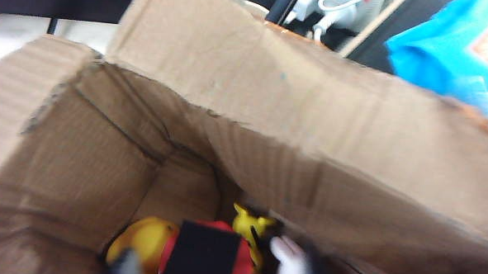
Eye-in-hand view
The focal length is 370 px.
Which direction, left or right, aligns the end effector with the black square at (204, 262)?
left
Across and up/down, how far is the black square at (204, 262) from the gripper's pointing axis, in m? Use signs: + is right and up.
(-0.020, -0.089)
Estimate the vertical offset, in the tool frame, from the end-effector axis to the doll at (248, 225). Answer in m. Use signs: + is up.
-0.112
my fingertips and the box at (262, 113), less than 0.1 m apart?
yes
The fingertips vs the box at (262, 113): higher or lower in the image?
lower
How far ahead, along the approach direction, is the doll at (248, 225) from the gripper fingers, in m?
0.104
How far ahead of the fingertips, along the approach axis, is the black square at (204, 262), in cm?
6.1
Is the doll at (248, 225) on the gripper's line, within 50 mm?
no
